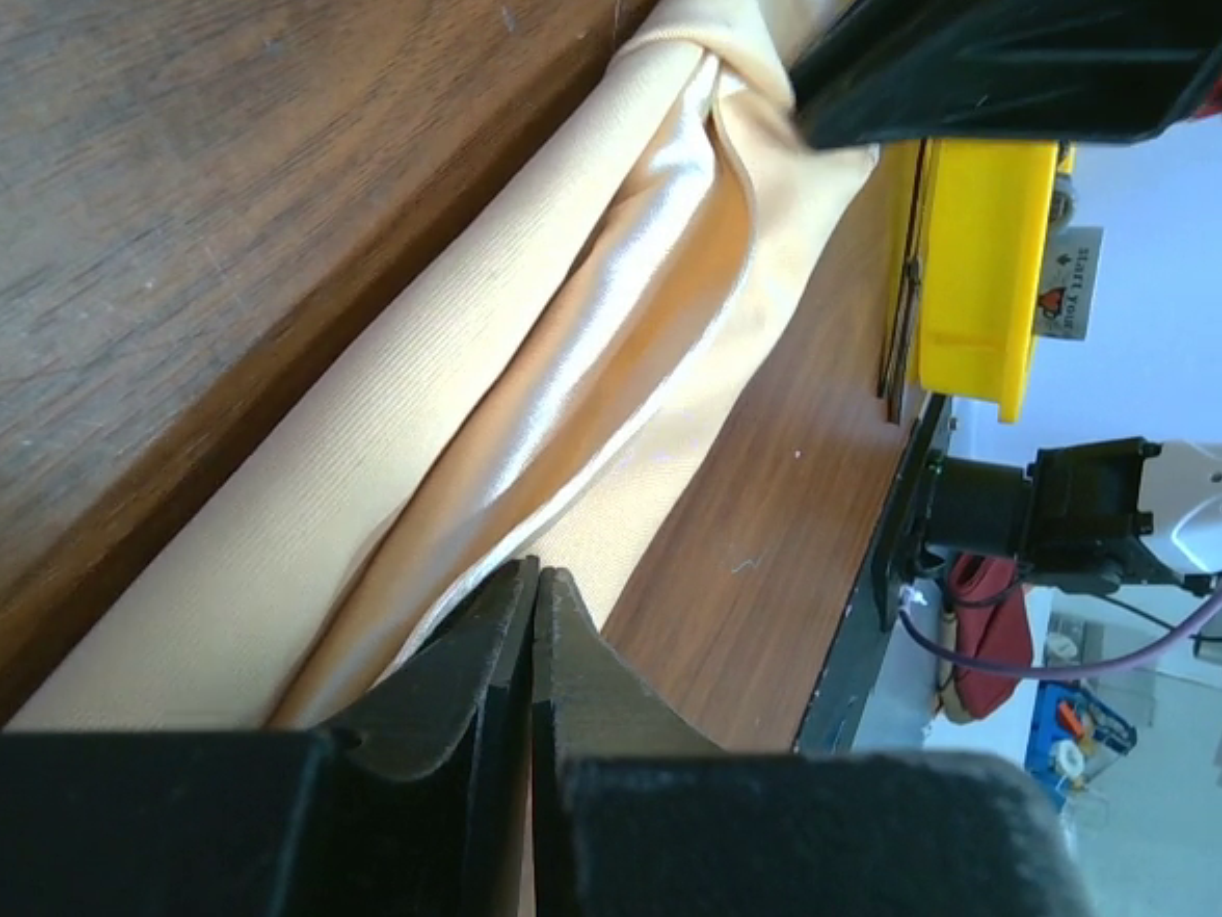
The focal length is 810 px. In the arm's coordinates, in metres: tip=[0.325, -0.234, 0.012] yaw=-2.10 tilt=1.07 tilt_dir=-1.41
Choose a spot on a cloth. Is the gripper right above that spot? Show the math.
Cloth: pixel (530, 406)
Where the gripper would land: (494, 567)
Error right in the image ≈ -0.011 m, after correcting for the viewing angle (in raw pixels, the point is right of the landing spot)
Error up in the image ≈ 0.035 m
Image right, in the arm's axes = (cos(yaw), sin(yaw)) = (cos(-2.10), sin(-2.10)) = (-0.505, -0.863)
Image up, in the arm's axes = (-sin(yaw), cos(yaw)) = (0.863, -0.505)
Move = error right * image right + error up * image up = -0.011 * (-0.505, -0.863) + 0.035 * (0.863, -0.505) = (0.036, -0.008) m
Target = tip + move = (0.325, -0.234) + (0.036, -0.008) = (0.361, -0.242) m
Length of the move = sqrt(0.036^2 + (-0.008)^2) = 0.037 m
Lined up (within 0.02 m)? 0.037 >= 0.02, so no
